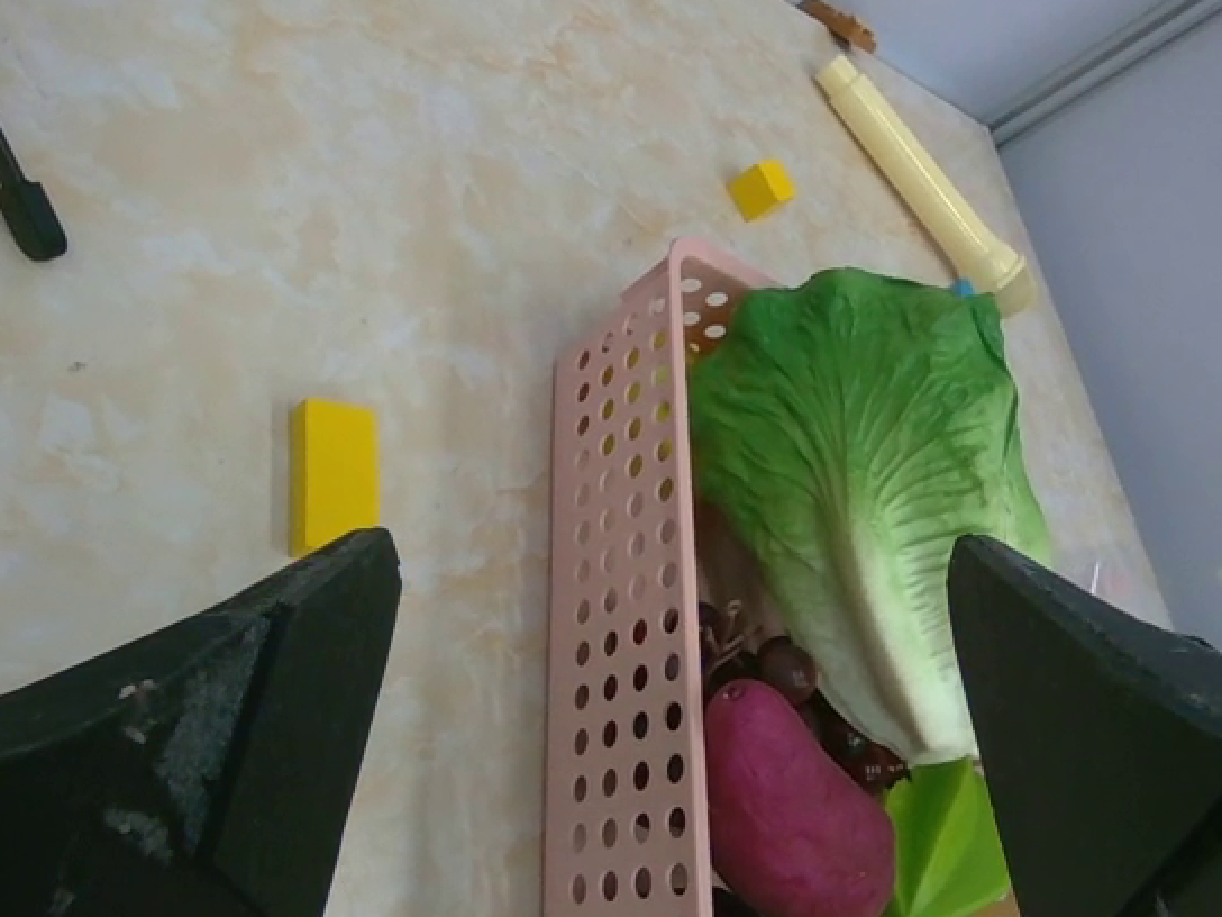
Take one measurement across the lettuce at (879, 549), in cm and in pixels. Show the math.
Physical span ≈ 17.3 cm
Opposite edges: (822, 272), (924, 762)
Span in the image = √((924 - 822)² + (762 - 272)²) = 501 px
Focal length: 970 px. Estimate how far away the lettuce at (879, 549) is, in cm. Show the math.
Depth = focal length × physical span / span in the image = 970 × 17.3 / 501 = 33.5 cm
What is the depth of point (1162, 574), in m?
0.867
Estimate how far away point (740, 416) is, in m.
0.348
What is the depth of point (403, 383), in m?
0.355
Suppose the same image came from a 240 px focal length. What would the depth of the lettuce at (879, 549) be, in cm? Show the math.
Depth = focal length × physical span / span in the image = 240 × 17.3 / 501 = 8.3 cm
